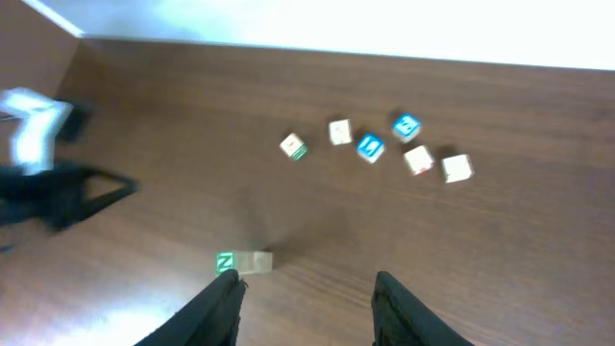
1. How far ahead along the tool axis is the dog cube seen at <406, 126> from the TCP?
A: 186.0 cm
B: 39.8 cm
C: 402.2 cm
D: 86.0 cm
B
